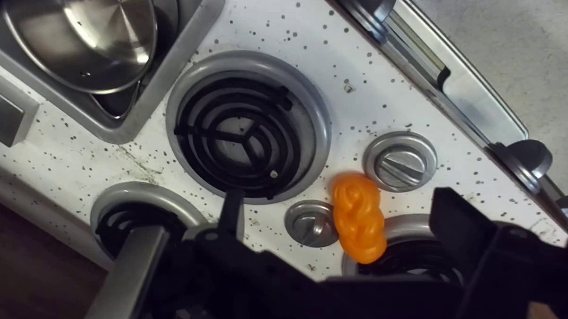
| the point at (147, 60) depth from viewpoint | 275 mm |
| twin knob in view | YES |
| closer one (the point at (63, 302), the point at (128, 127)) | the point at (128, 127) |
